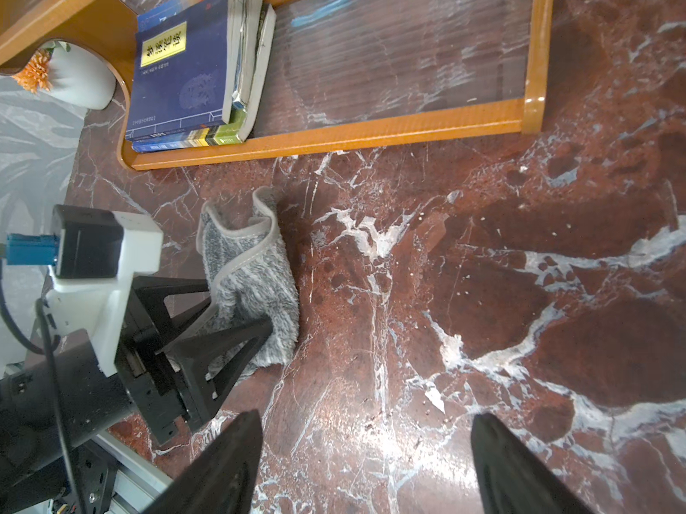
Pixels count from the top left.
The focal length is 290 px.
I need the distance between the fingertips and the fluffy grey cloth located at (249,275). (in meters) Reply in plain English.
The fluffy grey cloth is located 0.163 metres from the end effector's fingertips.

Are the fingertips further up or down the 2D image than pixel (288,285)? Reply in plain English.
The fingertips are further down in the 2D image.

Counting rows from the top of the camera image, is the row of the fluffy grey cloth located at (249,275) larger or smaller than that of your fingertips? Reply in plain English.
The row number is smaller for the fluffy grey cloth located at (249,275).

